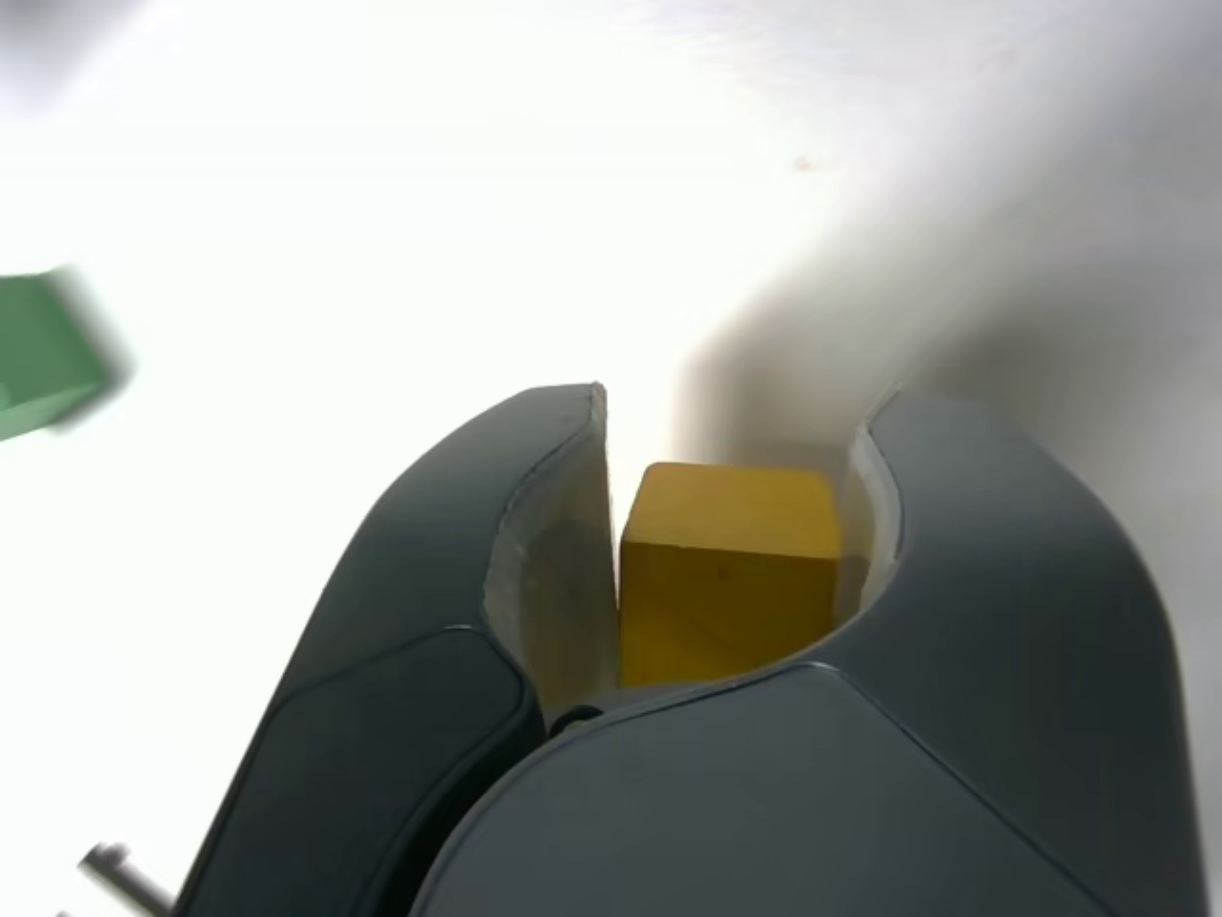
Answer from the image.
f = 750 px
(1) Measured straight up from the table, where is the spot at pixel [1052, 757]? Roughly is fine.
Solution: It's 16cm up.
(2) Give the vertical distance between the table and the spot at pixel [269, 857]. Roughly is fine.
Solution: It's 17cm up.
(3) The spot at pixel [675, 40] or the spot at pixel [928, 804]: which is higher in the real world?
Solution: It's the spot at pixel [928, 804].
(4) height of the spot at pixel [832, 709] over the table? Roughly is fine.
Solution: Its height is 16cm.
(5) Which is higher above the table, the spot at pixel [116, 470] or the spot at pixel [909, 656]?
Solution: It's the spot at pixel [909, 656].
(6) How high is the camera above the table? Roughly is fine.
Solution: It's 21cm up.
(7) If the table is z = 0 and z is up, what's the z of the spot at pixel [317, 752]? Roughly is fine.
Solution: Its height is 16cm.
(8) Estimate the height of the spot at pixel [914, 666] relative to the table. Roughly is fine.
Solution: Its height is 15cm.
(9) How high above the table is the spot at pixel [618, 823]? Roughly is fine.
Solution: It's 17cm up.
